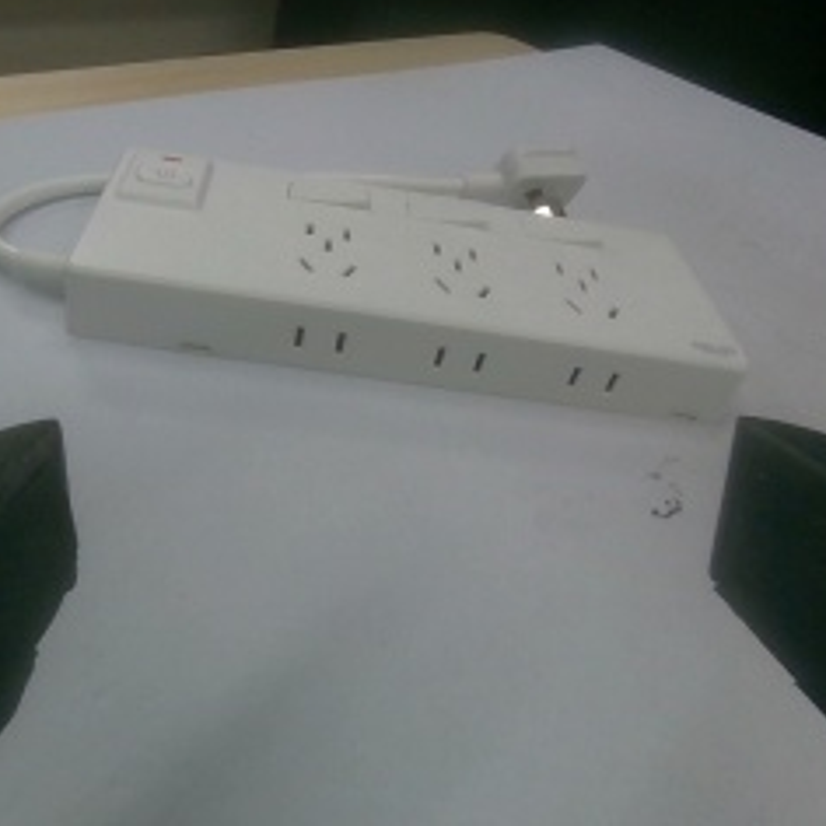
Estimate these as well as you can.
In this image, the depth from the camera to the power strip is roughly 24 cm.
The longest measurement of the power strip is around 21 cm.
